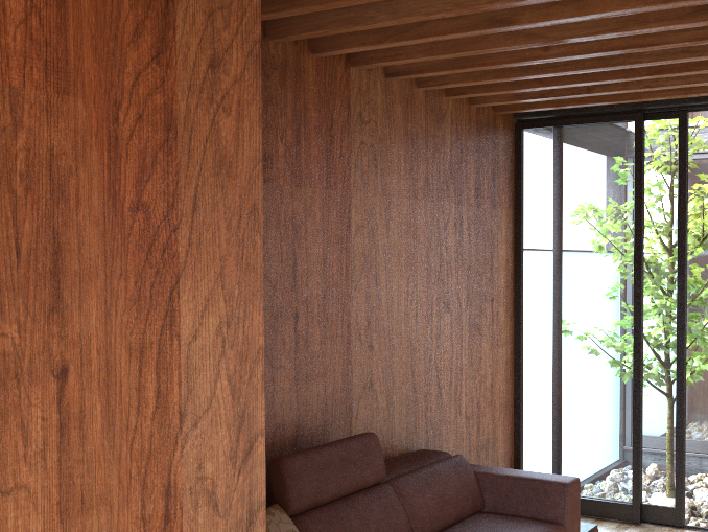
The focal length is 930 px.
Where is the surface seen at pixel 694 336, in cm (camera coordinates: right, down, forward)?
(217, 44, 573)

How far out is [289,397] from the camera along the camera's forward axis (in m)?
3.67

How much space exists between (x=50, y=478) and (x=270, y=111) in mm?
2094

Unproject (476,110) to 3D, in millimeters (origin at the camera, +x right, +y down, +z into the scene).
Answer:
(663, -840, 4996)

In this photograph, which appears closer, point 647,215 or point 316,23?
point 316,23

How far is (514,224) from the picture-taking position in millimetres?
5393

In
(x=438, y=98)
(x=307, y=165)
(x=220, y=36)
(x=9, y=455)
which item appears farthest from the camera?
(x=438, y=98)

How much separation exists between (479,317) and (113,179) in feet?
11.1

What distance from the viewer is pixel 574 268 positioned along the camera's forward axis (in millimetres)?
5198

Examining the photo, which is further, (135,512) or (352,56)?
(352,56)

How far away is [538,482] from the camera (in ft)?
13.5

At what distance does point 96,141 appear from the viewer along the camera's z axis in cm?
184

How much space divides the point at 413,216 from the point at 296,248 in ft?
3.01

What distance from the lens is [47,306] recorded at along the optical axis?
174 centimetres

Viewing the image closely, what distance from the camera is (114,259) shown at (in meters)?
1.87

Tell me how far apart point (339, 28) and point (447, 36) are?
0.40m

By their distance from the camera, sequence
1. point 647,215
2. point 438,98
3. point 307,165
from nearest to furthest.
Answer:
point 307,165 → point 438,98 → point 647,215

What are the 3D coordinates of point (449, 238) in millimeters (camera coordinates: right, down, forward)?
(492, -140, 4746)

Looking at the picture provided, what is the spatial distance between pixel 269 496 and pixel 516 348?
226 centimetres

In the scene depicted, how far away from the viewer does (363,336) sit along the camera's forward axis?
13.4 feet

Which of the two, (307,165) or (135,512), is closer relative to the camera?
(135,512)

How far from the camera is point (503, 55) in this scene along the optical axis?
3917 mm

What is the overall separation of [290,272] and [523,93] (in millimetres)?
1816
